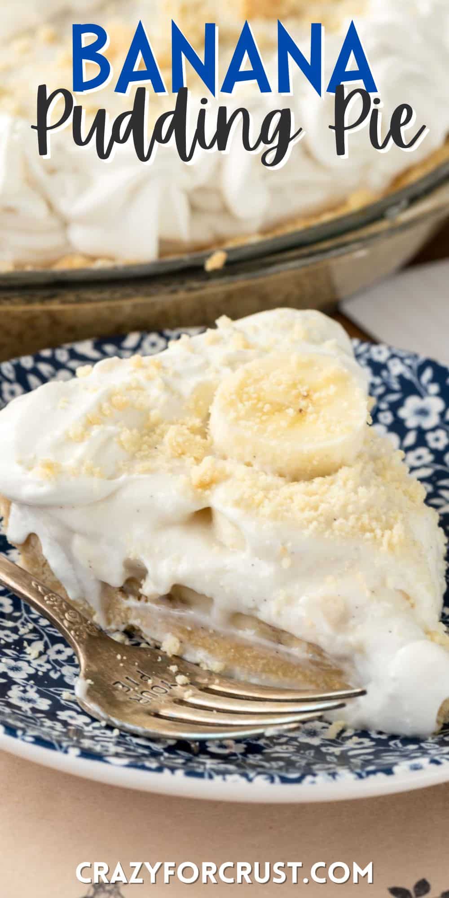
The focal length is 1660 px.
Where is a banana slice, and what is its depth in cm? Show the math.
Pixel: (291, 415)
Endpoints: (210, 418), (366, 411)
Size in pixels = sqrt((366 - 210)^2 + (418 - 411)^2) = 156 px
True size: about 3.1 cm
Depth = focal length * true size / size in pixels = 1660 * 3.1 / 156 = 33.0 cm
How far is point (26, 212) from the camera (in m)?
0.42
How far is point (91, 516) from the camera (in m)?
0.32
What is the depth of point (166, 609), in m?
0.33
